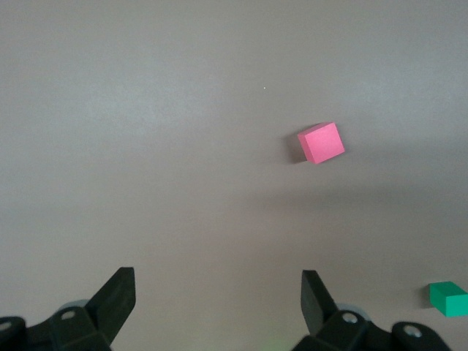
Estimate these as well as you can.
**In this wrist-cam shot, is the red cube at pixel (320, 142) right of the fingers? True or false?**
True.

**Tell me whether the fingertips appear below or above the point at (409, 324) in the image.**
Above.

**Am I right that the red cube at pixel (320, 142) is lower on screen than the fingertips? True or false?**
False.

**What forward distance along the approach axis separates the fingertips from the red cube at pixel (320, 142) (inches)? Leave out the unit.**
14.4

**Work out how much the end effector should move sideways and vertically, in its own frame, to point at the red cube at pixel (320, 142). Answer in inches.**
right: 6.5, then up: 3.8

